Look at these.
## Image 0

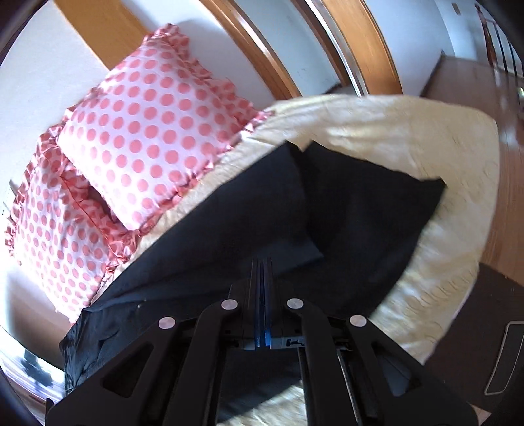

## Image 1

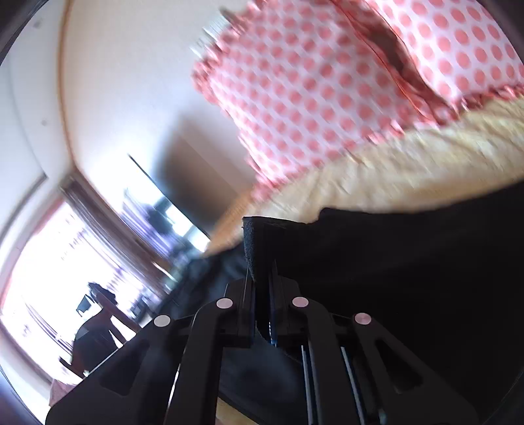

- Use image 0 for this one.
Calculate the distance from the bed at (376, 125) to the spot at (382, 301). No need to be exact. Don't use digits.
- Eight inches.
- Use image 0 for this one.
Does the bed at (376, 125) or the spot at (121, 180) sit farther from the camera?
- The spot at (121, 180).
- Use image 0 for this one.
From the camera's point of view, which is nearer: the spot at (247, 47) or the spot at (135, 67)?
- The spot at (135, 67).
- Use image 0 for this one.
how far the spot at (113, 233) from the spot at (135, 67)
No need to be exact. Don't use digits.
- Sixteen inches.
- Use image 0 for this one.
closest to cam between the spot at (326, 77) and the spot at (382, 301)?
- The spot at (382, 301).
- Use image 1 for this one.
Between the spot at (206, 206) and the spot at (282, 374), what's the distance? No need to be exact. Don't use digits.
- Forty inches.
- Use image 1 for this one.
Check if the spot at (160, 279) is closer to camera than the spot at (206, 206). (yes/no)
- No.
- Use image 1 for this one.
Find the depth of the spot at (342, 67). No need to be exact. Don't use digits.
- Eleven inches.
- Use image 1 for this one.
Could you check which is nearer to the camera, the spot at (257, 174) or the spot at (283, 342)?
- The spot at (283, 342).
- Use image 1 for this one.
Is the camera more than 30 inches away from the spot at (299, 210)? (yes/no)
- No.
